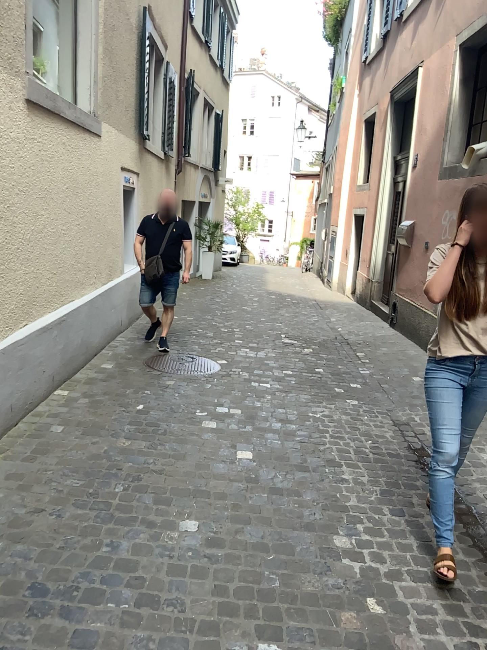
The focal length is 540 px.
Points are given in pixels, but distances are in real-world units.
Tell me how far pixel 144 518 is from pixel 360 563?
38.3 inches

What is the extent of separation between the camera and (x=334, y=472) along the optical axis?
10.3ft

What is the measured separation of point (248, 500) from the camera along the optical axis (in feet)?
8.94

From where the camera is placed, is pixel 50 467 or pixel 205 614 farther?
pixel 50 467

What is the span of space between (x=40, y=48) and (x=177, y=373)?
2683mm

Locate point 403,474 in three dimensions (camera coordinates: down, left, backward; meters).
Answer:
(0.92, -0.94, -3.17)

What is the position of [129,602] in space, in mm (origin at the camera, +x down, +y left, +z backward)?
(1019, 407, -1943)

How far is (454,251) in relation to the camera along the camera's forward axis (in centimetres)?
232

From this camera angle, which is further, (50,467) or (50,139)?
(50,139)

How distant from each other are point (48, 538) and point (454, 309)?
1.98m

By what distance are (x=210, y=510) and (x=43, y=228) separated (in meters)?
2.19

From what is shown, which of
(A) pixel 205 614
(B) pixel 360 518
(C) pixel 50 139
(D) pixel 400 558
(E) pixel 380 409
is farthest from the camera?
(E) pixel 380 409

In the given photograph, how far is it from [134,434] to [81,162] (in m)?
2.37

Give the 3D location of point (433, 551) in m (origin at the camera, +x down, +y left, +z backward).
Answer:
(1.05, -0.86, -2.44)

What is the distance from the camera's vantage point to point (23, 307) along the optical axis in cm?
336

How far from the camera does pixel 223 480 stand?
114 inches

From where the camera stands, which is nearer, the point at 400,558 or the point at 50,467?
the point at 400,558

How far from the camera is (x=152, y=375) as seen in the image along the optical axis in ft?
15.0

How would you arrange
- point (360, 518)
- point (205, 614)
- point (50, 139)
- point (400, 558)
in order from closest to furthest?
point (205, 614) → point (400, 558) → point (360, 518) → point (50, 139)

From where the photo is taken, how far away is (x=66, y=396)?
3.84 metres

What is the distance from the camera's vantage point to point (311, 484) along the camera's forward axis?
9.69 feet

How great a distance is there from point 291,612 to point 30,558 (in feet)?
3.36

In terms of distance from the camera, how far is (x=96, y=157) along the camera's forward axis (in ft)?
16.2
